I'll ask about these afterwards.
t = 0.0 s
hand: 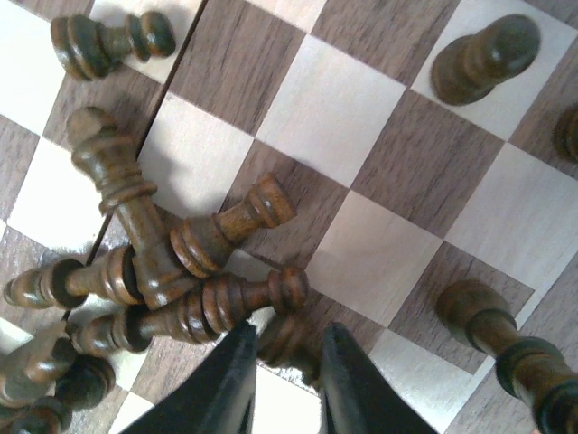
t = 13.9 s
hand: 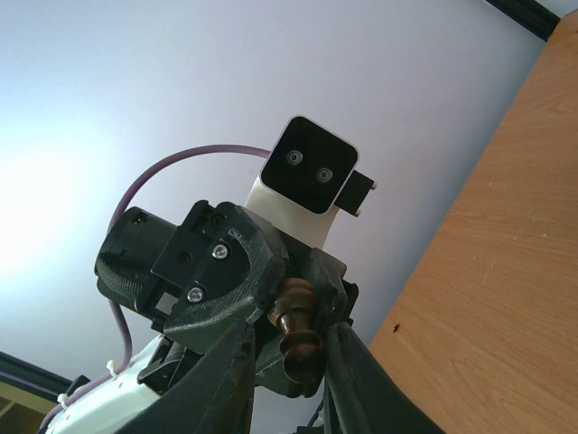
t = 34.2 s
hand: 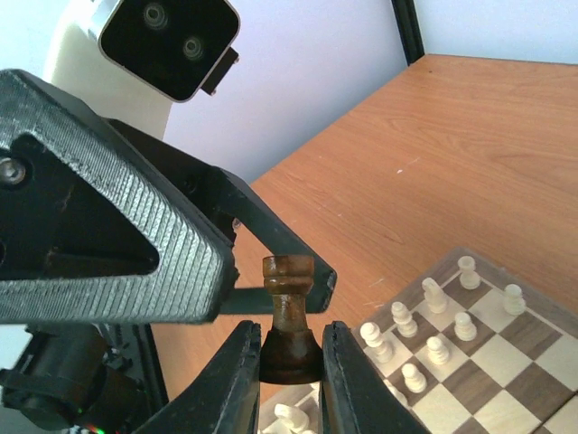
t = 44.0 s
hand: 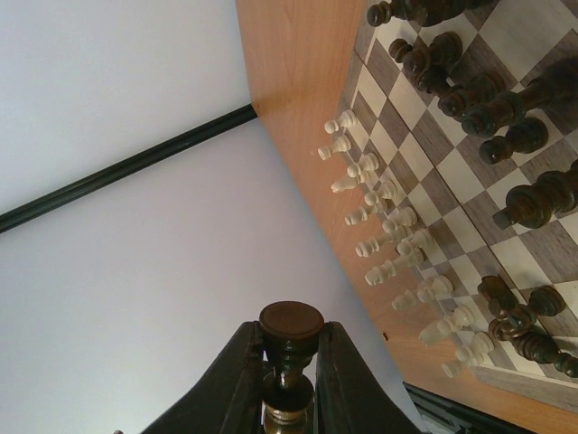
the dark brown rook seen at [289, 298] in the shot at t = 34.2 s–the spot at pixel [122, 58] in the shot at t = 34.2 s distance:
103 mm
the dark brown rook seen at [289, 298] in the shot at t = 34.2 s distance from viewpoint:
88 mm
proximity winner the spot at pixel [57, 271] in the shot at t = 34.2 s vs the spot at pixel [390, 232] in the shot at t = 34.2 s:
the spot at pixel [57, 271] in the shot at t = 34.2 s
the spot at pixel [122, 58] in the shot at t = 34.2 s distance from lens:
124 mm
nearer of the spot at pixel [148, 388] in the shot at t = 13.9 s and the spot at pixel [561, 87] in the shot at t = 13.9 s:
the spot at pixel [148, 388] in the shot at t = 13.9 s
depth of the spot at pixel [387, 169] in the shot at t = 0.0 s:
96 mm
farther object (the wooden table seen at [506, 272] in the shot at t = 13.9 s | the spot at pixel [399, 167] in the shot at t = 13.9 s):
the spot at pixel [399, 167] in the shot at t = 13.9 s
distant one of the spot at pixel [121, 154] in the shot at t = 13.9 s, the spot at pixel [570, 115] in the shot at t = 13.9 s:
the spot at pixel [121, 154] in the shot at t = 13.9 s
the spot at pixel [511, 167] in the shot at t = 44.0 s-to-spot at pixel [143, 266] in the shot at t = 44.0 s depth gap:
628 mm
